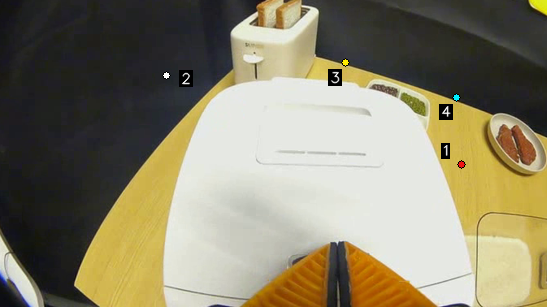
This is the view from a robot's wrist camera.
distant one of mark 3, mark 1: Mark 3.
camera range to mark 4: 596 mm.
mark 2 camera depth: 691 mm.
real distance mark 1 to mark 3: 435 mm.
